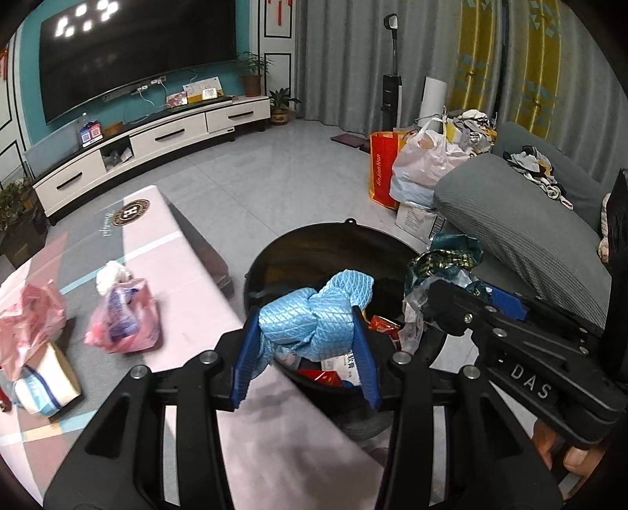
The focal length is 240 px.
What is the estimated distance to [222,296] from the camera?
242mm

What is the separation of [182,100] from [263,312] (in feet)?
6.86

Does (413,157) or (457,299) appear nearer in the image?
(457,299)

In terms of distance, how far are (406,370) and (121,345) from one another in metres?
0.23

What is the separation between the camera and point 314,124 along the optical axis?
217.1 cm

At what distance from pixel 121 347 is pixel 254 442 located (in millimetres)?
143

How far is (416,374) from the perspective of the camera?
64 mm

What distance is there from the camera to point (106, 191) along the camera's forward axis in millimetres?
1268

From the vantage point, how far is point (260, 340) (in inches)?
4.11

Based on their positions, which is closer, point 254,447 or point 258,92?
point 254,447

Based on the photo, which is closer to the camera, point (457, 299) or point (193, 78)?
point (457, 299)

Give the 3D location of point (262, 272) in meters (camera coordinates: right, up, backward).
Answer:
(-0.046, -0.022, -0.263)

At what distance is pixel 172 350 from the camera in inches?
7.53

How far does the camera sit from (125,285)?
17.5 centimetres

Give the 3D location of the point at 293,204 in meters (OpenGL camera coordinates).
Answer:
(-0.050, 0.219, -1.104)

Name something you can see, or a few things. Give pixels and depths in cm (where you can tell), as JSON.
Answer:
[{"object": "grey sofa", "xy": [530, 231]}, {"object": "pink table", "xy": [188, 282], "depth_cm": 25.0}, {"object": "round black trash bin", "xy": [314, 239], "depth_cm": 31.3}, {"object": "white wad", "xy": [112, 277], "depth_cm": 21.5}, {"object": "paper cup", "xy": [47, 380]}, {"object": "crumpled light blue cloth", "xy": [314, 314], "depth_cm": 10.6}]

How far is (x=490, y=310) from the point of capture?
0.09 m

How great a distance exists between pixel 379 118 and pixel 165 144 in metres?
1.71
